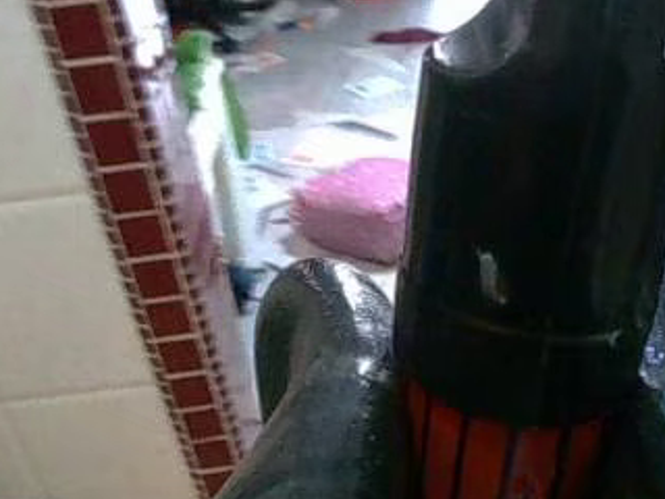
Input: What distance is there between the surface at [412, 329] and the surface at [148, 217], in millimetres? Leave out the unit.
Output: 792
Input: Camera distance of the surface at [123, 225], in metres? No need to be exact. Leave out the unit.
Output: 0.85
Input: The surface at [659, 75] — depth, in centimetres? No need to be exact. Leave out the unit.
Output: 6
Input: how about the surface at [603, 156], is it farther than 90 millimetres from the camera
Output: no
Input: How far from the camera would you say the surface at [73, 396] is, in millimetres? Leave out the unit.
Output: 959
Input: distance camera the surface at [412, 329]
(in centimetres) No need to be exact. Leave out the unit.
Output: 7
